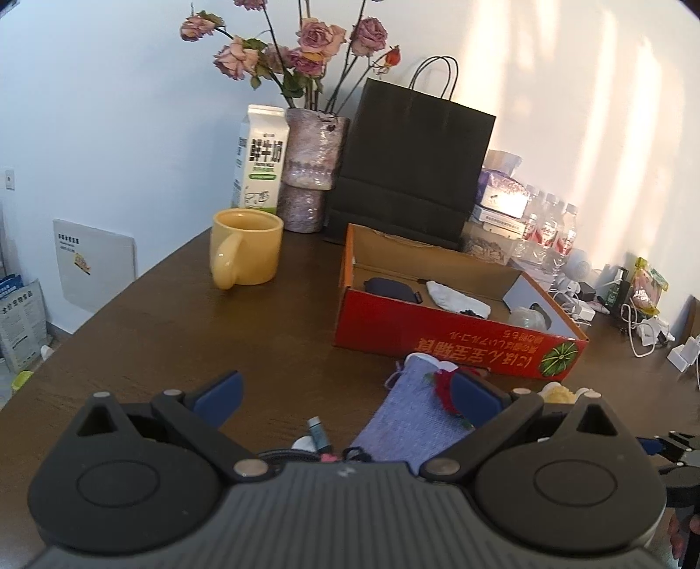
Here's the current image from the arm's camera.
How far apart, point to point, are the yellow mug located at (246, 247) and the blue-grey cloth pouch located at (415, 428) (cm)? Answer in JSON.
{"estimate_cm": 28.0}

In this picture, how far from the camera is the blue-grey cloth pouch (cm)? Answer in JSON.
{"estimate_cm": 25.4}

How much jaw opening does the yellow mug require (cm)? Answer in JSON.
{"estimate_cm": 9.6}

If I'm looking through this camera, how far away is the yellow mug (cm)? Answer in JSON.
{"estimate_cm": 38.4}

